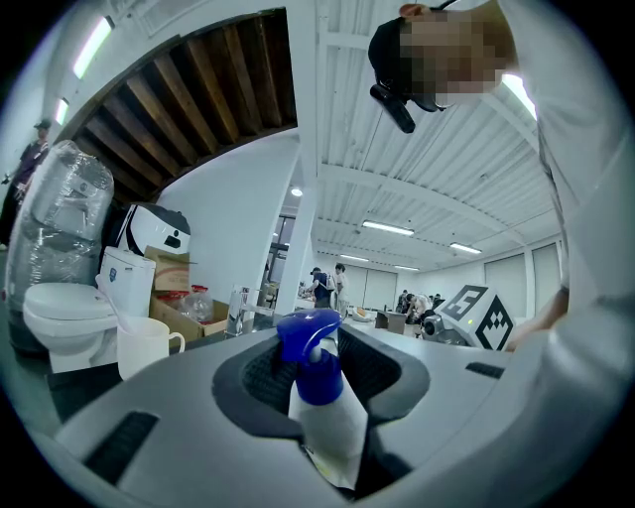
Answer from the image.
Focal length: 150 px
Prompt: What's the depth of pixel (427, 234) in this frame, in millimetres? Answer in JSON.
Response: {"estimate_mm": 3504}

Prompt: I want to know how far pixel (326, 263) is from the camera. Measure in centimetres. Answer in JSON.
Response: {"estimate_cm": 484.6}

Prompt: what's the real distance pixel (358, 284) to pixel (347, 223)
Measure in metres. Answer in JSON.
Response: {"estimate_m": 2.051}

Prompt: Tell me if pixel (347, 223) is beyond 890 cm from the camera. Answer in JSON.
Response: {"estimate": false}

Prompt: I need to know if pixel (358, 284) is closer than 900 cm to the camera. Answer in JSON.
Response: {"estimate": true}

